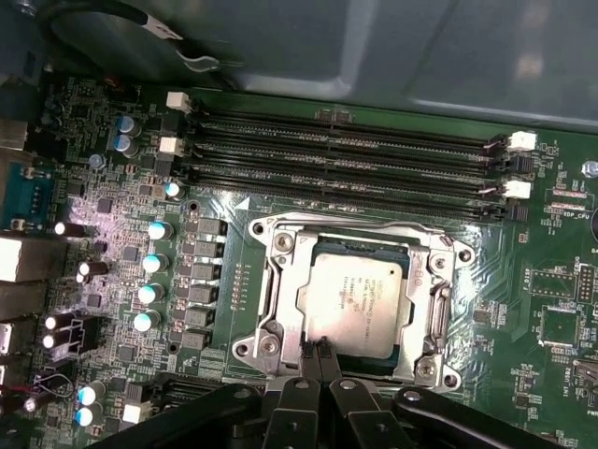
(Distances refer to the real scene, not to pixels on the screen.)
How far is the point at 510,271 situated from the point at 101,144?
0.203 metres

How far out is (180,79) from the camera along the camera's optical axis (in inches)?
6.94

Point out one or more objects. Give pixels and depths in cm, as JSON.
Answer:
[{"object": "cpu", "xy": [360, 298], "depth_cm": 16.2}]

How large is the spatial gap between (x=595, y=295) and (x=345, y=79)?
148 millimetres

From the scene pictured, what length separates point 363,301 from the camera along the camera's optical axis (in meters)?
0.162

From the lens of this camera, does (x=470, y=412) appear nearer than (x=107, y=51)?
Yes

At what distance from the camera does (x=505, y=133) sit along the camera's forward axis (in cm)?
16.9

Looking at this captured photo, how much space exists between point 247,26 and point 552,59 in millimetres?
105

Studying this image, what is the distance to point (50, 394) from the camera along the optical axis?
6.74 inches

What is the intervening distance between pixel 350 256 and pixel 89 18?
0.441 feet

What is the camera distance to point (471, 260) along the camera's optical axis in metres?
0.168

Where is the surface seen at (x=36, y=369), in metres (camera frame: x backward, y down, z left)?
(-0.174, 0.066, 0.124)

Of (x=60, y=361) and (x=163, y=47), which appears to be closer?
(x=163, y=47)

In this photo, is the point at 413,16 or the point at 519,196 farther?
the point at 519,196

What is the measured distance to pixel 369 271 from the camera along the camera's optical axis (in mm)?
163

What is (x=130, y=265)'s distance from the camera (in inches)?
6.94

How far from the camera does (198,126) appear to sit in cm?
17.0

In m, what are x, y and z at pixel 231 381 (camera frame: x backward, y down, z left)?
(-0.170, 0.069, 0.030)
